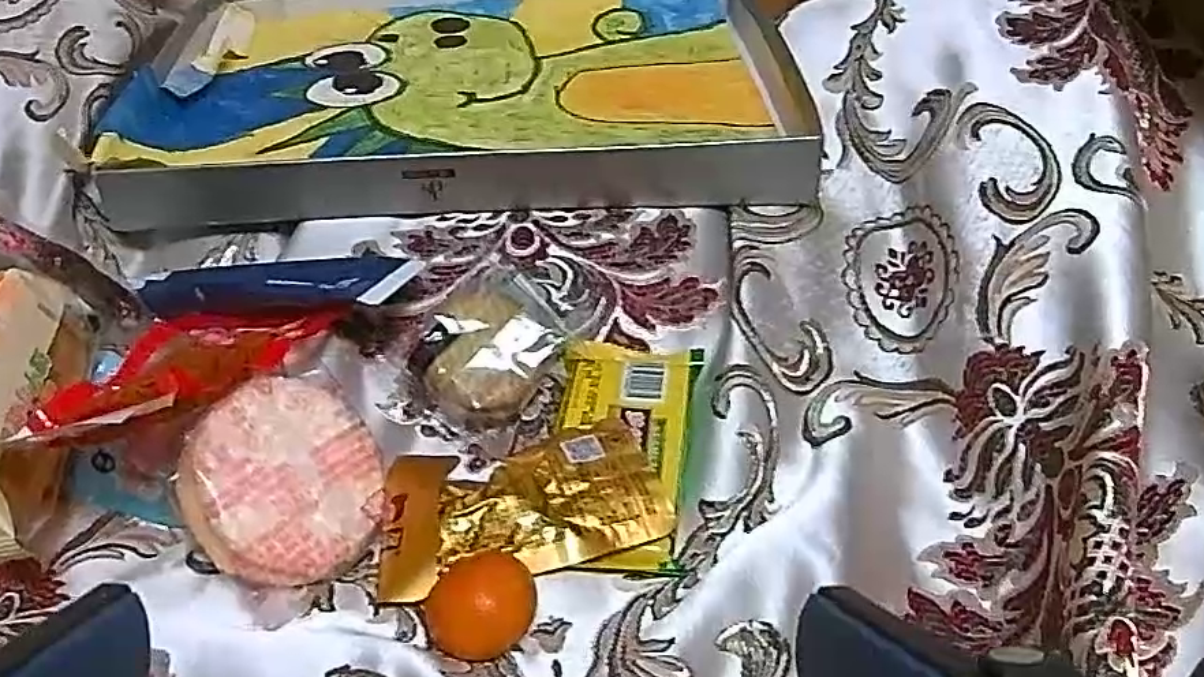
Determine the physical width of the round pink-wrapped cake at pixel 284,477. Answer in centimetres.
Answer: 7.4 cm
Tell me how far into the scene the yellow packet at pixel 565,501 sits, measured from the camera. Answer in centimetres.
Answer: 35.2 cm
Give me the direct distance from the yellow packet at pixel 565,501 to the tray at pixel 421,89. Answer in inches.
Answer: 11.8 in
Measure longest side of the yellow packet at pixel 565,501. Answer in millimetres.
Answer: 82 mm
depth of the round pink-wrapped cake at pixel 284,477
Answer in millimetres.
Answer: 347 mm
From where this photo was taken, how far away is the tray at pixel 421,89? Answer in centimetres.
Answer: 56.6 cm
